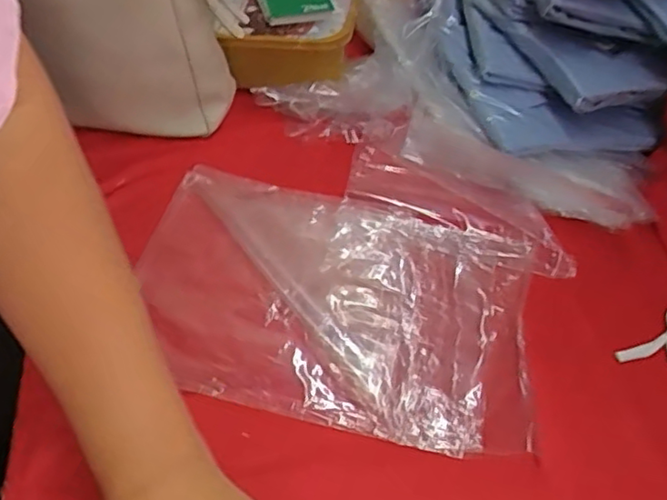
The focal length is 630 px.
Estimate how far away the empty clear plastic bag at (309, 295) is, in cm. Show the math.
Opposite edges: (135, 270), (526, 368)
Actual size ≈ 35.4 cm
Size in pixels = √((526 - 135)² + (368 - 270)²) = 403 px
Depth = focal length · actual size / size in pixels = 630 · 35.4 / 403 = 55.3 cm
